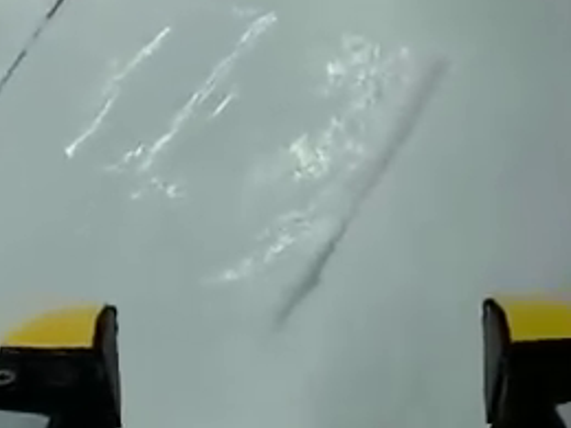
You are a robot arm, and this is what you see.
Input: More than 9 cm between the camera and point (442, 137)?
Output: Yes
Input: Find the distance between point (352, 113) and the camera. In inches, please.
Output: 9.8 in
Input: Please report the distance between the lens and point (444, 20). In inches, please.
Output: 10.0 in
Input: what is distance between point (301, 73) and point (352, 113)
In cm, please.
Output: 4.8 cm
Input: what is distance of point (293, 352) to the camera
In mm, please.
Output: 203 mm
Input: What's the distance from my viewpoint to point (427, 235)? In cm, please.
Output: 20.4 cm
